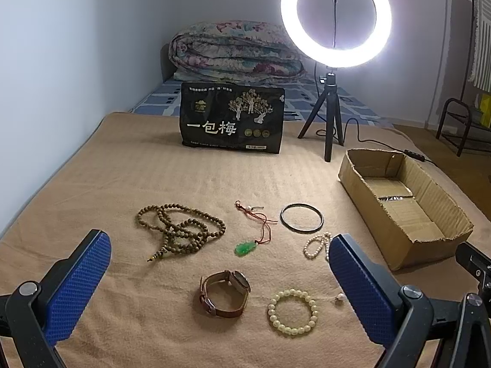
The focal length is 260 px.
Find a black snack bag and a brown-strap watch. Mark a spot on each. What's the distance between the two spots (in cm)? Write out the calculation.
Black snack bag: pixel (232, 122), depth ≈ 59.1 cm
Brown-strap watch: pixel (225, 293), depth ≈ 28.1 cm
Gap in the image plane ≈ 24.1 cm
Depth gap = 59.1 - 28.1 = 31.0 cm
Distance = √(gap in the image plane² + depth gap²) = √(24.1² + 31.0²) = 39.3 cm
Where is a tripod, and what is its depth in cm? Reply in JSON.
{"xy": [335, 13], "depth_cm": 48.2}
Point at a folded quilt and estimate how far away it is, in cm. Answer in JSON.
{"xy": [238, 53], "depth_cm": 126.6}
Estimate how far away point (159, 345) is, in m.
0.22
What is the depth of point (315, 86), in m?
1.38
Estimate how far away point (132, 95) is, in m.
0.94
